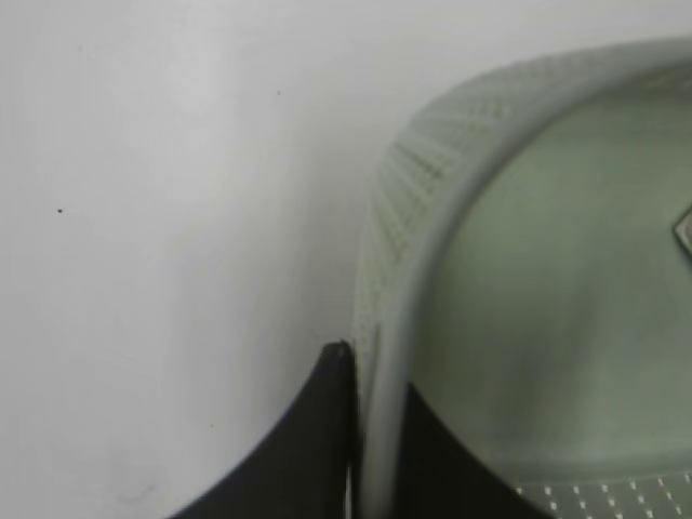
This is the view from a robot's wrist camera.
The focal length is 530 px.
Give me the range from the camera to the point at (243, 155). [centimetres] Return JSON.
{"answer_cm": 21.2}
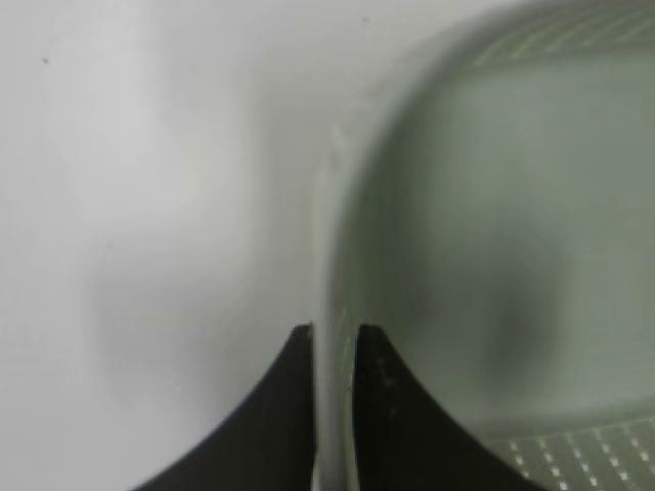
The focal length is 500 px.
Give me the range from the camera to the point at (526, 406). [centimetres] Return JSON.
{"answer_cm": 17.3}
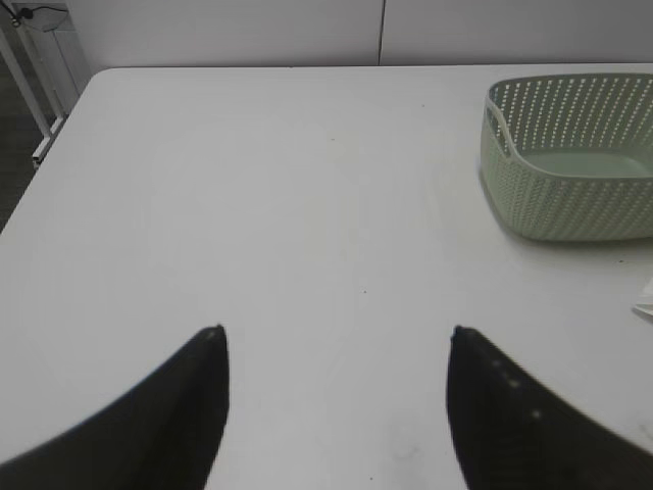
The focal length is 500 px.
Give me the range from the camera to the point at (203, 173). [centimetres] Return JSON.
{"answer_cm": 53.9}
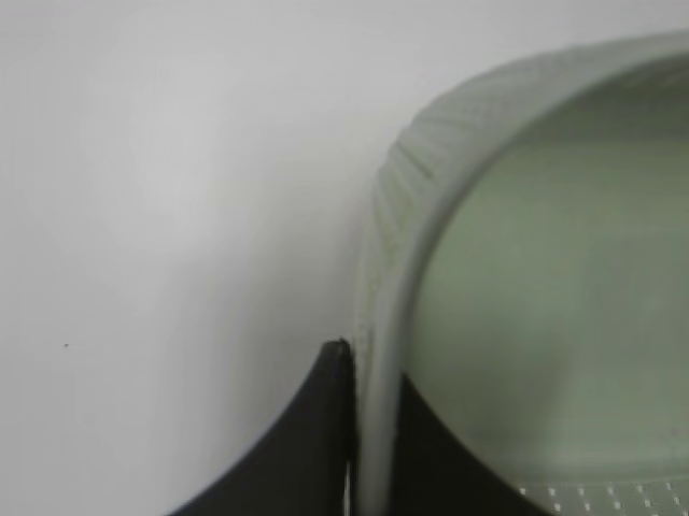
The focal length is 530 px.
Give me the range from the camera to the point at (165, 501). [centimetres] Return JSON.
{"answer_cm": 26.9}
